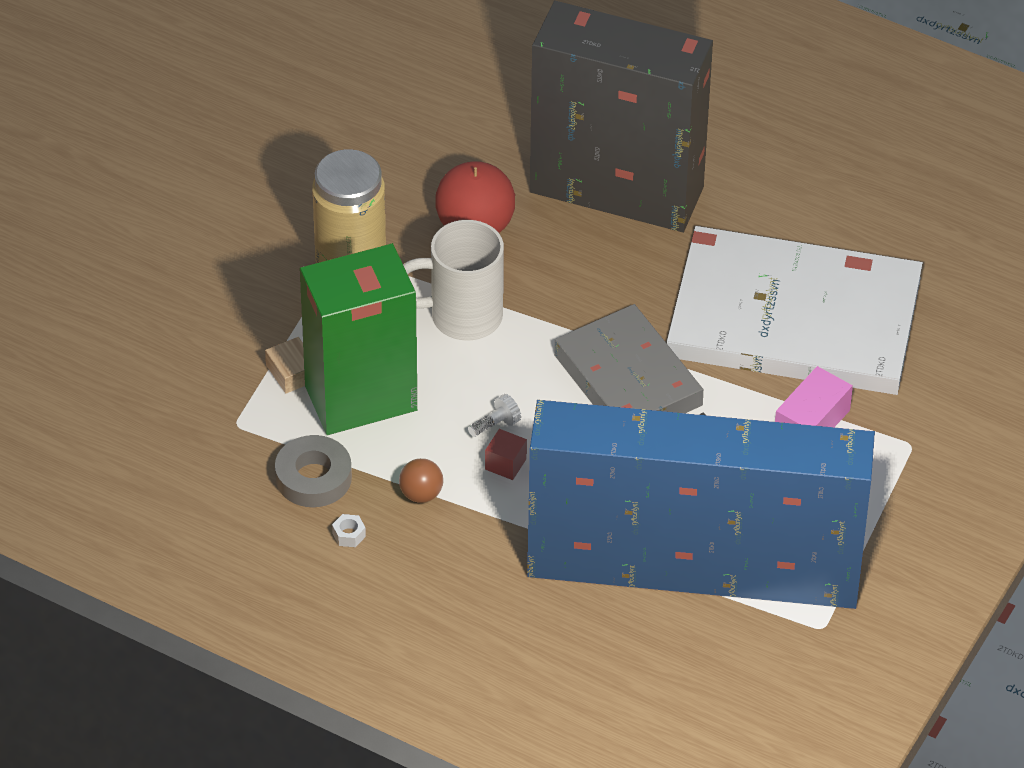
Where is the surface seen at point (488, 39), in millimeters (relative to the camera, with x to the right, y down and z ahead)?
(-23, -341, 4099)

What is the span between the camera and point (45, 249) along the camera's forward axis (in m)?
3.913

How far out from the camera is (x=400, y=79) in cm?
406.2

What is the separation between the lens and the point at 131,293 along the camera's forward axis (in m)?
3.878

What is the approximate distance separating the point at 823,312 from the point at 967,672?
75.4 centimetres

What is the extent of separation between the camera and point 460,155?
3.997m

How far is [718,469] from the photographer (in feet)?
11.548

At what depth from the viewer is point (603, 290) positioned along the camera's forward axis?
388.5cm

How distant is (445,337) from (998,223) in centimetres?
54.5

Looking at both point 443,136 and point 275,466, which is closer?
point 275,466

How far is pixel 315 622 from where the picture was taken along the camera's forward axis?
363.1 cm

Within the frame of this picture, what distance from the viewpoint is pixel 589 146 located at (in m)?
3.888

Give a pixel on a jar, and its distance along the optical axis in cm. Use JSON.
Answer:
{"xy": [348, 205], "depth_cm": 380.4}

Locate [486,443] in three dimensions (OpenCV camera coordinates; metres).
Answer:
(-0.023, 0.054, 3.764)

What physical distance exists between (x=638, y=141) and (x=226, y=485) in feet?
1.667

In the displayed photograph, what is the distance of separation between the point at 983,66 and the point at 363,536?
84.3 centimetres

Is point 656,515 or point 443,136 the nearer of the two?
point 656,515

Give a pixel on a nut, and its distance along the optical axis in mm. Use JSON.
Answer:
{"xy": [348, 537], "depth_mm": 3675}

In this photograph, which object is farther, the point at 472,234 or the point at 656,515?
the point at 472,234
